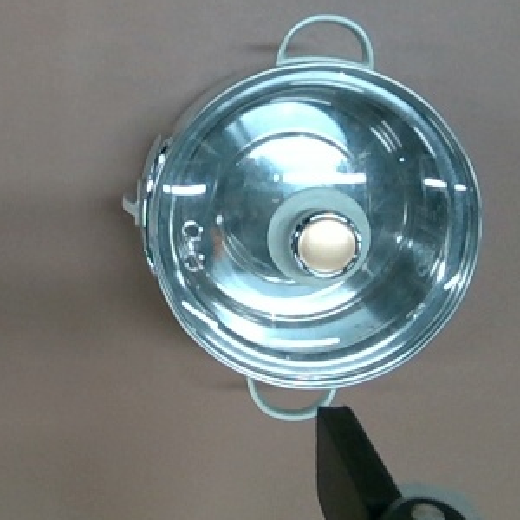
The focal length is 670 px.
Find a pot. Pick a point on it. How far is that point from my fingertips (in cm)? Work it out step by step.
Where the fingertips would meet: pixel (119, 420), depth ≈ 16.4 cm
Pot: pixel (304, 208), depth ≈ 44.7 cm
Forward = object depth - fingertip depth = 44.7 - 16.4 = 28.3 cm
Right of the fingertips ≈ 10.4 cm
Down from the fingertips ≈ -3.8 cm
Total distance = √(forward² + right² + down²) = √(28.3² + 10.4² + (-3.8)²) = 30.4 cm
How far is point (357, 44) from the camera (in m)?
0.601
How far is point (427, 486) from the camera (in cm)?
63.0
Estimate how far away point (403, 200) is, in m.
0.541
